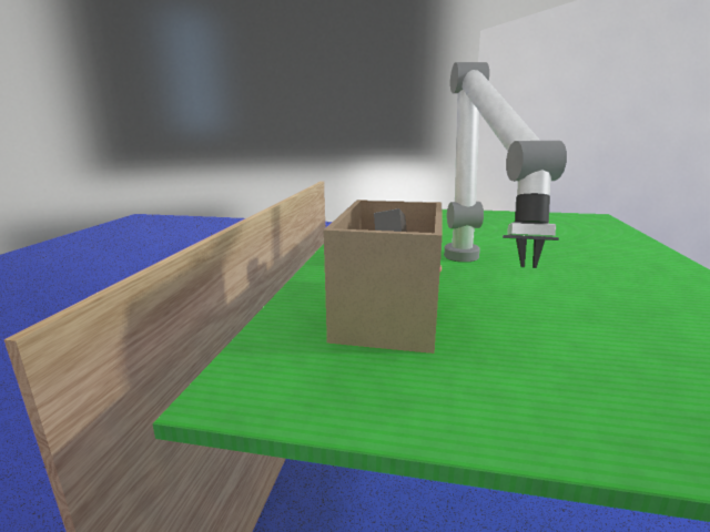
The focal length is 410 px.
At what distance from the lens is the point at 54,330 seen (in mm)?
617

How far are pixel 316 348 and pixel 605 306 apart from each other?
658 millimetres

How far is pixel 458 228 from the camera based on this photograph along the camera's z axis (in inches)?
47.81

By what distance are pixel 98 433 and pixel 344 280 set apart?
1.642 feet

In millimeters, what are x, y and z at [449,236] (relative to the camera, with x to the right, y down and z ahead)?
(344, -107, 1495)

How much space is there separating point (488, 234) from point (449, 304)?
0.673 meters

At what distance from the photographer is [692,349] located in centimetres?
75.1

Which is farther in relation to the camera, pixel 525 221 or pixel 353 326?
pixel 525 221

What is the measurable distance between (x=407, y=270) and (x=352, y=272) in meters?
0.097

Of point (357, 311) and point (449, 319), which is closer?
point (357, 311)

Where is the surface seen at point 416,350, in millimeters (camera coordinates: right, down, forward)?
(112, 154, 748)

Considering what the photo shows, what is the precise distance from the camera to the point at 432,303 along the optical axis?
2.336 ft

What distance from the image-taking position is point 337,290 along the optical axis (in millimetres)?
740

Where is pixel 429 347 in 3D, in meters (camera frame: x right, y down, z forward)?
(0.135, 0.147, 0.741)

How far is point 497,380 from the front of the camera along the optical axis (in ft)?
2.179

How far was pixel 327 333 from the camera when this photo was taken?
773mm

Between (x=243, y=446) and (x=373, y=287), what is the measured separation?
1.057ft

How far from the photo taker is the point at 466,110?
1145 millimetres

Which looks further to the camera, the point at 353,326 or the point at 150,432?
the point at 150,432

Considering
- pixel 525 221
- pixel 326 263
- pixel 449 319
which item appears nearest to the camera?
pixel 326 263

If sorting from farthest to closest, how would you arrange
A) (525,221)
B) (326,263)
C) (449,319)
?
1. (449,319)
2. (525,221)
3. (326,263)

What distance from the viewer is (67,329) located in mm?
638

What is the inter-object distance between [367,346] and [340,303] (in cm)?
9.8
